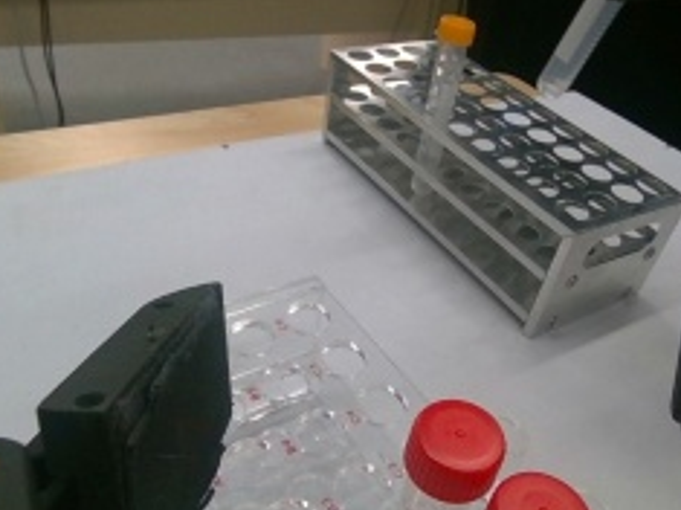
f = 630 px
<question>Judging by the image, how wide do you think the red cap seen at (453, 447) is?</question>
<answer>About 1.9 centimetres</answer>
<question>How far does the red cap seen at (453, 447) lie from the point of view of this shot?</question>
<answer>About 13.2 centimetres</answer>
